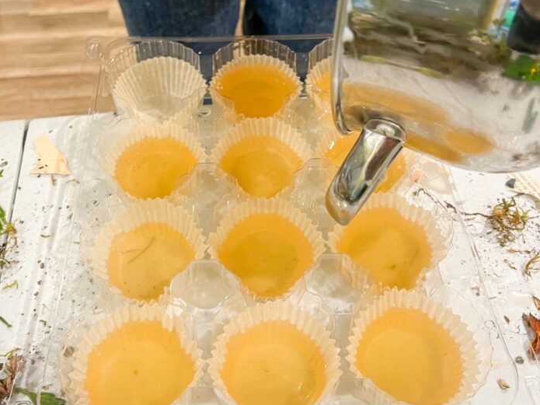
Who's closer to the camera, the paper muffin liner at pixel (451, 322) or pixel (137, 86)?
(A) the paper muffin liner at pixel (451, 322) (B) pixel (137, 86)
A
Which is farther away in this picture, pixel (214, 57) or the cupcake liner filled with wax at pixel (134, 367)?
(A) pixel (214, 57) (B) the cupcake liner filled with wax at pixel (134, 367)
A
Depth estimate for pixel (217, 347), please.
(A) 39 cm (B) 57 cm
A
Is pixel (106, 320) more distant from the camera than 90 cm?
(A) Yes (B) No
B
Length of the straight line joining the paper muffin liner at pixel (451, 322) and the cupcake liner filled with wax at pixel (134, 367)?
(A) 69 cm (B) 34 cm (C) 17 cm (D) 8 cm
C
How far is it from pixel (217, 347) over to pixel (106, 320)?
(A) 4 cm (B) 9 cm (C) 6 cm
C
